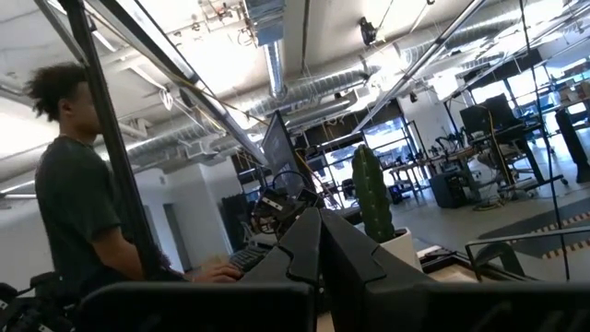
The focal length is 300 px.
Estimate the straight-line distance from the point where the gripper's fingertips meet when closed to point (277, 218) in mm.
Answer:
516

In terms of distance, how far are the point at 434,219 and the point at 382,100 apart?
2.320 m

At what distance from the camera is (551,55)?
475.3cm

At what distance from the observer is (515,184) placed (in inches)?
171.51

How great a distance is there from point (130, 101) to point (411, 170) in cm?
463.4

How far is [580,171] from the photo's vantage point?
399.5 centimetres

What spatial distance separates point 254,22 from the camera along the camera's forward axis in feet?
8.704

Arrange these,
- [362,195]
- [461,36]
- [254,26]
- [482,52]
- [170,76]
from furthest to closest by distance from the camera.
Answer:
[482,52], [461,36], [254,26], [170,76], [362,195]

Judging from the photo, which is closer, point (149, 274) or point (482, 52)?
point (149, 274)

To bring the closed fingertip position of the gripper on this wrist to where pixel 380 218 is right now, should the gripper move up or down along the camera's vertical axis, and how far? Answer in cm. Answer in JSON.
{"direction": "down", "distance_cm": 9.2}

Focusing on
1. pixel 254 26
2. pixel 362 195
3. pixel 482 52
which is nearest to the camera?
pixel 362 195

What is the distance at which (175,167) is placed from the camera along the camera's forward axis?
5.228 meters

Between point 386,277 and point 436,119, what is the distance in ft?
19.800

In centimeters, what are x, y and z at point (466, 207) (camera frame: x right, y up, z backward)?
(264.3, -59.0, -447.0)

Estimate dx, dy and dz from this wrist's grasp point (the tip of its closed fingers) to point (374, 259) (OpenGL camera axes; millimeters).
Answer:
(8, -2, 43)

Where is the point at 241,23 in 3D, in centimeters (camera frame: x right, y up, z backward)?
(-48.7, 140.8, -289.5)

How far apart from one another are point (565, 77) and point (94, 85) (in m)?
6.332

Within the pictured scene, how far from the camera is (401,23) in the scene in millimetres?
4088

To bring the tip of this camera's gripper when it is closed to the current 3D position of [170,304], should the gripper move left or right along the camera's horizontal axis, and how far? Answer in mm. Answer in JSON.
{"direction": "left", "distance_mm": 25}

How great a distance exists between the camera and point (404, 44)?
14.486 ft

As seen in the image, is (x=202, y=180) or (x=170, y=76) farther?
(x=202, y=180)

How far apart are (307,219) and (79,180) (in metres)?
0.834

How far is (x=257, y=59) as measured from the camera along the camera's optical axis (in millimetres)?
3579

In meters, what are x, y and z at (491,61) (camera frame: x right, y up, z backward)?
(3.531, 1.882, -5.210)

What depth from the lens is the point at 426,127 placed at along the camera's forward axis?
5429mm

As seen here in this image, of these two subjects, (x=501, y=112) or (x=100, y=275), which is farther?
(x=501, y=112)

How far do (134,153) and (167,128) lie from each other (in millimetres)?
586
